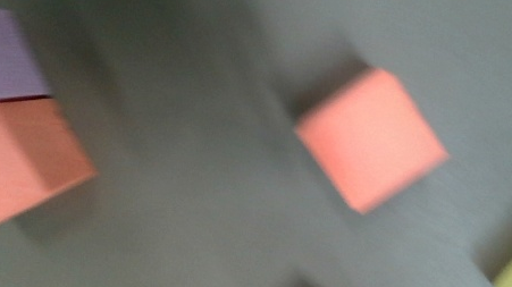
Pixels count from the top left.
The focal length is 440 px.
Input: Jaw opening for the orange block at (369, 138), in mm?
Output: 63 mm
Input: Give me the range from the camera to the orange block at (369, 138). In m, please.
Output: 0.250 m
